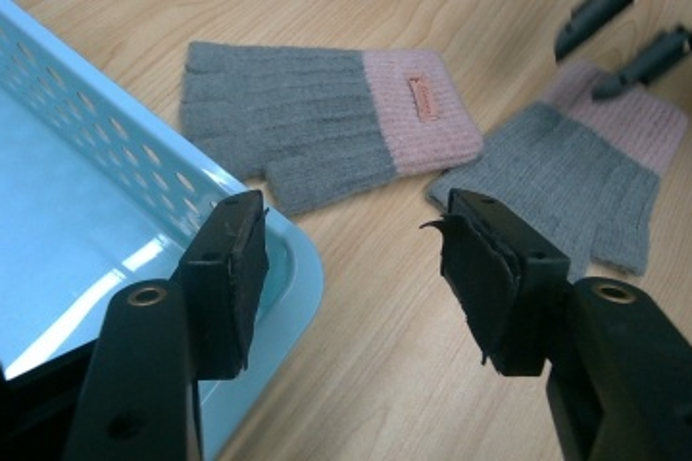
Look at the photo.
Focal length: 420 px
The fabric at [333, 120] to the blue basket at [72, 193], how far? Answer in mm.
around 133mm
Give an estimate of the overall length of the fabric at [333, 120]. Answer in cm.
around 15.9cm
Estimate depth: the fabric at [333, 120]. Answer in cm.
around 22.2cm
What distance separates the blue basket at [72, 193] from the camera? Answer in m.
around 0.196m
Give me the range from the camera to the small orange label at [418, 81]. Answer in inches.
around 9.3in
